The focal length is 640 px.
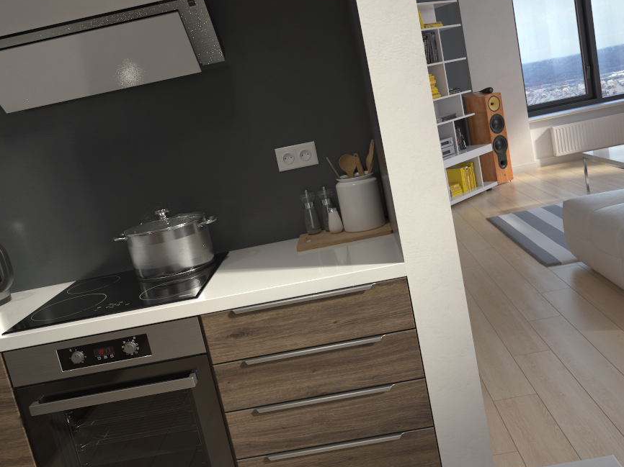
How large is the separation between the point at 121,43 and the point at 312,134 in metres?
0.71

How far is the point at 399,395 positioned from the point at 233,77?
48.4 inches

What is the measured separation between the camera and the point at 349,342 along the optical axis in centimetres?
182

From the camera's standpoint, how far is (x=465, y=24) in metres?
7.27

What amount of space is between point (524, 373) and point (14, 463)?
2012 millimetres

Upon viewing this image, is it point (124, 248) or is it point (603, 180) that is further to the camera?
point (603, 180)

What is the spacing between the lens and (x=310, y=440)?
6.23 ft

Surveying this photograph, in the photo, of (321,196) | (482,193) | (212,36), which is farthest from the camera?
(482,193)

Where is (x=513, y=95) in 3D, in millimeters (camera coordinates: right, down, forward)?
(2354, -1617, 7414)

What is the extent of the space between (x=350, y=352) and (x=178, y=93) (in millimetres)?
1127

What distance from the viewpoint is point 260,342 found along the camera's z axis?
1841 mm

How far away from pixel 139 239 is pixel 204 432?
0.65 metres

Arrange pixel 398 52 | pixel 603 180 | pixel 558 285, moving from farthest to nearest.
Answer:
pixel 603 180 → pixel 558 285 → pixel 398 52

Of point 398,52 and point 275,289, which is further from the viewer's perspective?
point 275,289

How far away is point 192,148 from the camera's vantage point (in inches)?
91.8

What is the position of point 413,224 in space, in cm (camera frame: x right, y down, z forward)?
(28, -2, 175)

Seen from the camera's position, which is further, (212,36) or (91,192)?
(91,192)

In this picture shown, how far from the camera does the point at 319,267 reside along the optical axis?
1.91 metres

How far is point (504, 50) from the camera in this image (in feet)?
24.0

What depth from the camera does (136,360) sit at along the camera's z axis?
1871mm

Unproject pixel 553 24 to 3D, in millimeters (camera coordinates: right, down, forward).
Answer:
(2921, -2532, 7666)

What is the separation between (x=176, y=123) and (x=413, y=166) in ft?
3.26

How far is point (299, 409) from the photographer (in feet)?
6.17
